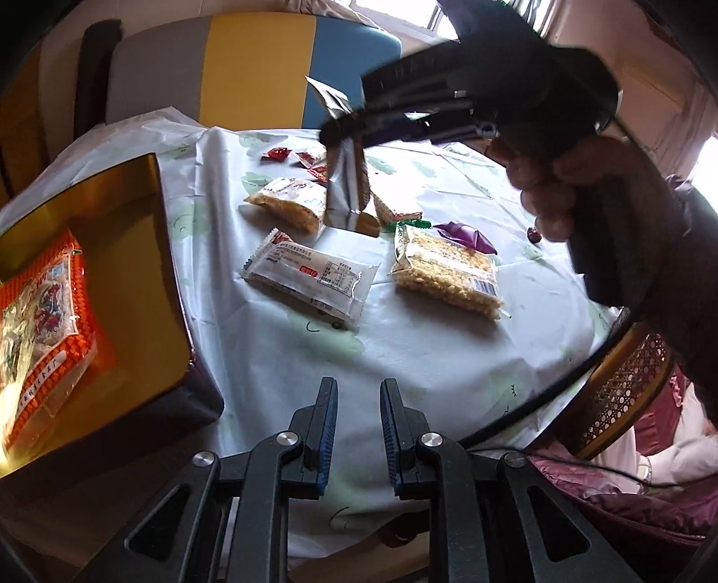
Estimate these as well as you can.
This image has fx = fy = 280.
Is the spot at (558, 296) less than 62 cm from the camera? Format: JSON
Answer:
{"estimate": true}
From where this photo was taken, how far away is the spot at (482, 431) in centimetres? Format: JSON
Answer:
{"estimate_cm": 16.4}
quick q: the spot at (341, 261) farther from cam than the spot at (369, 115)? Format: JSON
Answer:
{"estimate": true}
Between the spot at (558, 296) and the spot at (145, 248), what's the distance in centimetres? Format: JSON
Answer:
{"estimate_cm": 46.1}
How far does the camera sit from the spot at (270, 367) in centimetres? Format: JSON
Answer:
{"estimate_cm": 15.1}
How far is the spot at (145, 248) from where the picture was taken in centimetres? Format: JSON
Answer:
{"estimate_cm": 17.9}
